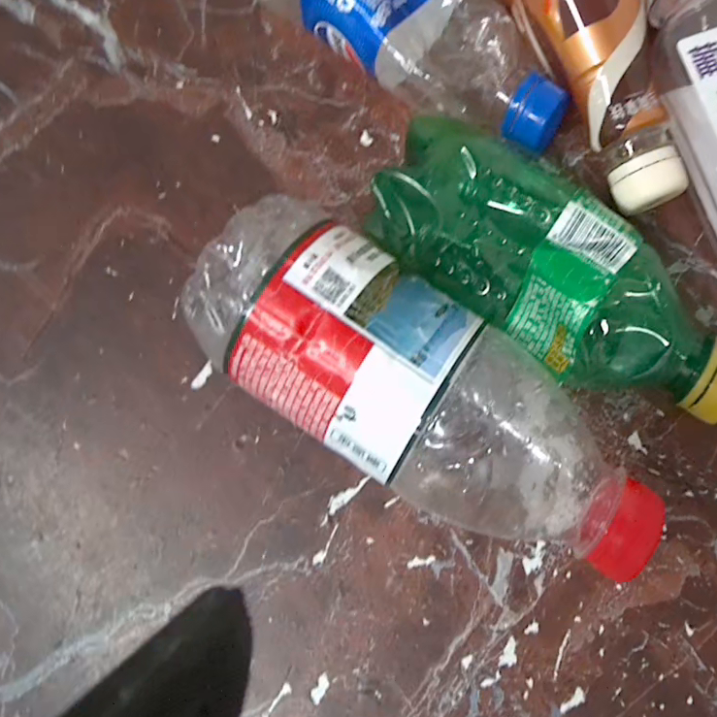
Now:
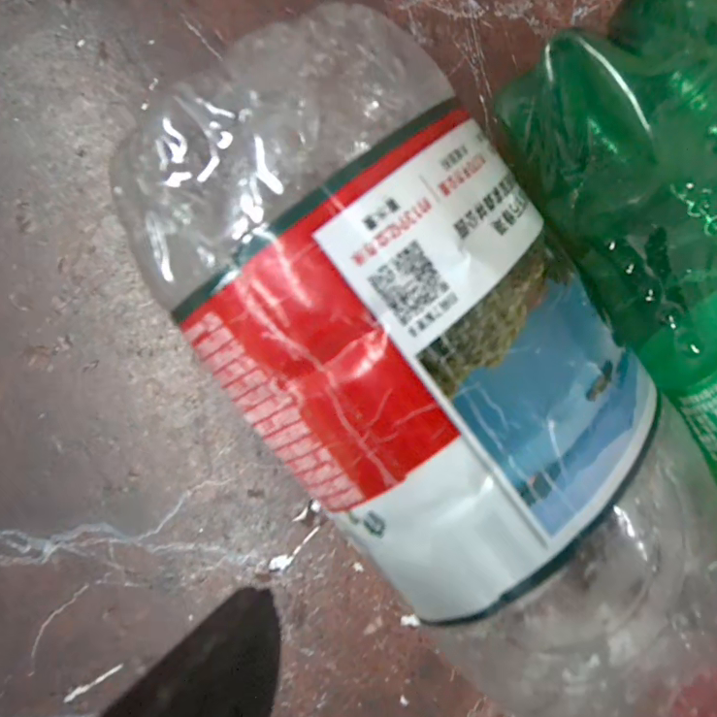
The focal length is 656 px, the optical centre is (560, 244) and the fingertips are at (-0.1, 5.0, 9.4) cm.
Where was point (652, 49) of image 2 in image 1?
[421, 164]
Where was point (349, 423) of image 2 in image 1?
[322, 361]
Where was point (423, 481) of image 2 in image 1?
[364, 374]
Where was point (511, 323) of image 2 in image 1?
[385, 291]
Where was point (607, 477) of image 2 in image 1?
[456, 346]
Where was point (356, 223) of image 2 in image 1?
[300, 267]
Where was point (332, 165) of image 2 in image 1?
[282, 249]
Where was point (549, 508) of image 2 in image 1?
[429, 365]
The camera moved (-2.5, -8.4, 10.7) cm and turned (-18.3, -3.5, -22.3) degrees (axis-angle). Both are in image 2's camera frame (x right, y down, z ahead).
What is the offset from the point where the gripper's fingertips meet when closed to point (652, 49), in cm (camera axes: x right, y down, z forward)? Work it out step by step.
Match in image 1: (421, 164)
Lens distortion: small
Without the rotation = (421, 164) rotated by (18.3, 3.5, 22.3) degrees = (537, -104)
Disparity in y = -104 - 49 = -153 px
Pixels from centre = -104 - 244 = -348 px
Depth = (focal length * move down - pixels from centre * move ahead) / disparity = (656 * (-8.4) - (-348) * 10.7) / (-153) = (-5510.4 - (-3723.6)) / (-153) = -1786.8 / (-153) = 11.7 cm
Right of the camera: about 1.6 cm
Down from the camera: about -3.3 cm
From the fingertips = (right, down, depth) - fingertips = (1.6, -3.3, 11.7) - (-0.1, 5.0, 9.4) = (1.7, -8.3, 2.3) cm
If I closed now, would that point be between the fingertips? no
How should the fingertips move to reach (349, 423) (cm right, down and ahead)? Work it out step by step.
Match in image 1: (322, 361)
Lens distortion: small
Without the rotation = (322, 361) rotated by (18.3, 3.5, 22.3) degrees = (377, 63)
Disparity in y = 63 - 423 = -360 px
Pixels from centre = 63 - 244 = -181 px
Depth = (focal length * move down - pixels from centre * move ahead) / disparity = (656 * (-8.4) - (-181) * 10.7) / (-360) = (-5510.4 - (-1936.7)) / (-360) = -3573.7 / (-360) = 9.9 cm
Right of the camera: about -3.2 cm
Down from the camera: about 2.5 cm
From the fingertips = (right, down, depth) - fingertips = (-3.2, 2.5, 9.9) - (-0.1, 5.0, 9.4) = (-3.1, -2.5, 0.5) cm
If I closed now, would that point be between the fingertips? no
